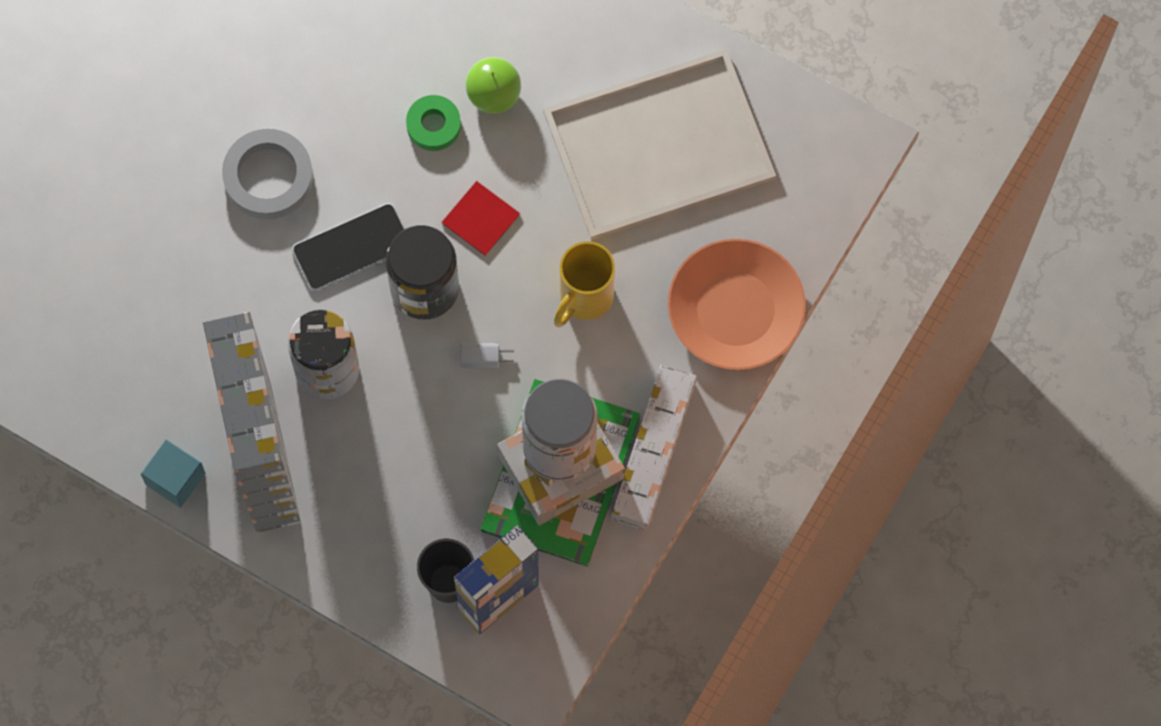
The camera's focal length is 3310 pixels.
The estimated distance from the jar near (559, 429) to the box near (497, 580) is 0.19 metres.
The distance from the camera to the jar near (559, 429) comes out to 3.88 metres.
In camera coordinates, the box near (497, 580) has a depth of 3.88 metres.
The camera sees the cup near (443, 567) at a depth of 4.07 metres.
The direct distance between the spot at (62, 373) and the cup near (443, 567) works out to 0.54 metres.
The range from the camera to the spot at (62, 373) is 4.15 metres.
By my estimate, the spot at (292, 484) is 4.08 metres from the camera.
